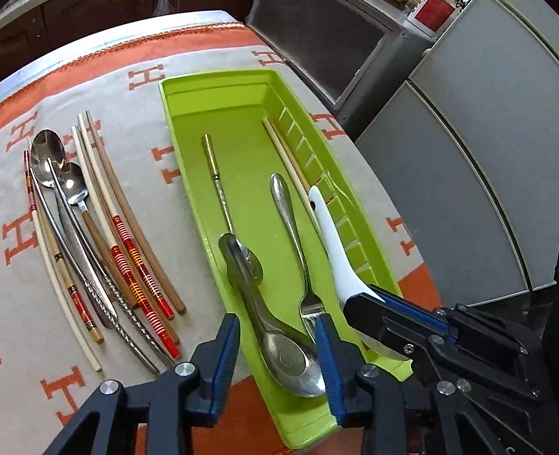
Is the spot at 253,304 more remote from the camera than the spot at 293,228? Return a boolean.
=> false
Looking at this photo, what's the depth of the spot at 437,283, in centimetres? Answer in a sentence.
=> From where the picture was taken, the spot at 437,283 is about 59.4 cm away.
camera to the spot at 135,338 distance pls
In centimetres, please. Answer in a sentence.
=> Measured from the camera, the spot at 135,338 is 14.7 cm away.
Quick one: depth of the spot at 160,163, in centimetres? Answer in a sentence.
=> The estimated depth of the spot at 160,163 from the camera is 20.6 cm.
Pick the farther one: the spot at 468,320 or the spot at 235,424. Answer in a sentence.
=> Looking at the spot at 468,320 and the spot at 235,424, the one further back is the spot at 235,424.
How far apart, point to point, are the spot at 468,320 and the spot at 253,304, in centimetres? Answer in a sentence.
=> The estimated distance from the spot at 253,304 to the spot at 468,320 is 12.8 cm.
